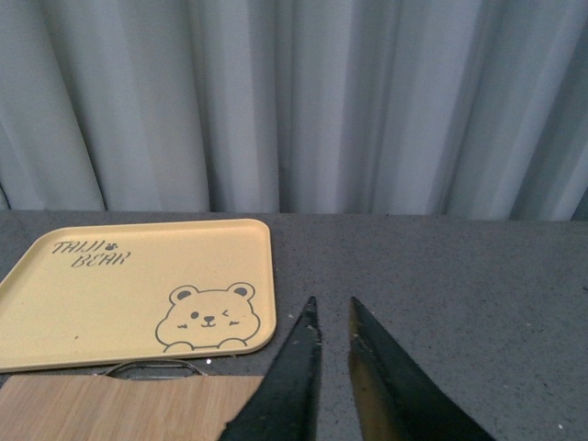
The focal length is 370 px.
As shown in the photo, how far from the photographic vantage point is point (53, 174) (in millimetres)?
523

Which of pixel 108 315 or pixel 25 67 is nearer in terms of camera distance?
pixel 108 315

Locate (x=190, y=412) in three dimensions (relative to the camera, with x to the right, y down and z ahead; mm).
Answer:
(-81, 146, 283)

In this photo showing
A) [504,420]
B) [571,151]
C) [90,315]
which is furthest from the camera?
[571,151]

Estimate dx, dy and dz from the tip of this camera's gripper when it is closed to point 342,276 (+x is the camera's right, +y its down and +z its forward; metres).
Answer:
(0.050, 0.040, 0.348)

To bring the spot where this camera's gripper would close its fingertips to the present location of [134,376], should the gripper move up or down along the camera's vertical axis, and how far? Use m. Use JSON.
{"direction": "down", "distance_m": 0.111}

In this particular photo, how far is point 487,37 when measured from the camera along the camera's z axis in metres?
0.47

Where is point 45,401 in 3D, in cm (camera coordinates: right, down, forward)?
(-20.0, 14.2, 29.2)

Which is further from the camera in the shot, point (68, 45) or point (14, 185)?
point (14, 185)

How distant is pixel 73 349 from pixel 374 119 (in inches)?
18.58

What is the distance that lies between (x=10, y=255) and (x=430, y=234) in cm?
57.5

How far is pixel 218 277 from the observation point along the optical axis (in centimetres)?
43.9

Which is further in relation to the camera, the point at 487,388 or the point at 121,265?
the point at 121,265

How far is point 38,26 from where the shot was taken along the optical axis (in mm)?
425

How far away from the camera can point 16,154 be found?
509 mm

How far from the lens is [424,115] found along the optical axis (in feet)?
1.65

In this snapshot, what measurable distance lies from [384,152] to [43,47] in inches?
18.53

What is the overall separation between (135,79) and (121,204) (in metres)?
0.21

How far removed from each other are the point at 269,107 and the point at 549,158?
16.96 inches

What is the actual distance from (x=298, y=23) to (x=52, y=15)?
29.8 cm

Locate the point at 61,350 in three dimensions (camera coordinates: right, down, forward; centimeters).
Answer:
(-22.5, 12.1, 34.9)

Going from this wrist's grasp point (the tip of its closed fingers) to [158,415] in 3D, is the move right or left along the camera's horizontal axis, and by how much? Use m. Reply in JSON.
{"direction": "left", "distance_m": 0.113}

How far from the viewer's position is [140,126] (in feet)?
1.60

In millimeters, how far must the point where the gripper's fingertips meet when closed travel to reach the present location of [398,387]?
36

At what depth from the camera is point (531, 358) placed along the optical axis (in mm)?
349

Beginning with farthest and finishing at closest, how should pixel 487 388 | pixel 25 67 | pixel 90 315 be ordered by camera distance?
pixel 25 67 > pixel 90 315 > pixel 487 388

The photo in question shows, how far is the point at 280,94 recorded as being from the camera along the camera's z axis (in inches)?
20.37
